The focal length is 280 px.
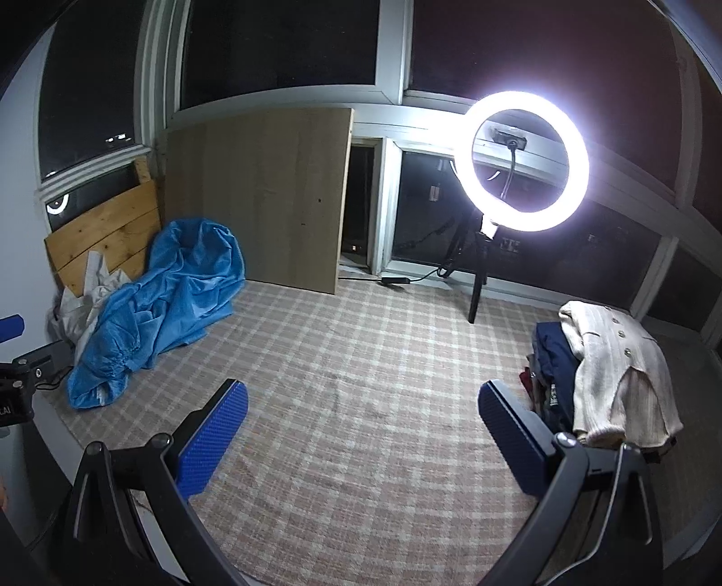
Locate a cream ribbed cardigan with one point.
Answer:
(623,374)

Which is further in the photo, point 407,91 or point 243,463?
point 407,91

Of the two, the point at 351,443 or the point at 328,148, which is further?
the point at 328,148

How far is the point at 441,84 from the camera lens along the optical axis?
0.39 metres

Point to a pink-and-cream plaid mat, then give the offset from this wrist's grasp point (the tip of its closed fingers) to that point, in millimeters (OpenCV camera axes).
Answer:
(361, 383), offset (0, 82, 255)

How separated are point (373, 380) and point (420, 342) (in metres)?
0.12

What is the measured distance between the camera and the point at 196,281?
50.0 cm

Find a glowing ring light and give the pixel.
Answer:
(521,162)

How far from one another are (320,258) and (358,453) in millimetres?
362

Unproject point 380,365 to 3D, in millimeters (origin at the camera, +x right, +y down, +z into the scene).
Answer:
(30, 99, 414)

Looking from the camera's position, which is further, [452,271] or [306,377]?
[452,271]

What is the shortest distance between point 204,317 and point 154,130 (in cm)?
57.7

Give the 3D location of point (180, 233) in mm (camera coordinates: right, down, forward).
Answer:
(-442, -166, 563)

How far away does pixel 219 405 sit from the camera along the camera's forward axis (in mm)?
83

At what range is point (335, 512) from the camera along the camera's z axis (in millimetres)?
234

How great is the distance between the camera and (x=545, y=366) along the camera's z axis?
11.96 inches

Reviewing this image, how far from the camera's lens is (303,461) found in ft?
0.93

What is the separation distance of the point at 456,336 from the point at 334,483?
32.6cm

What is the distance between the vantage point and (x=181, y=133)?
1.567 feet

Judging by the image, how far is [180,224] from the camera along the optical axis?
0.56 meters
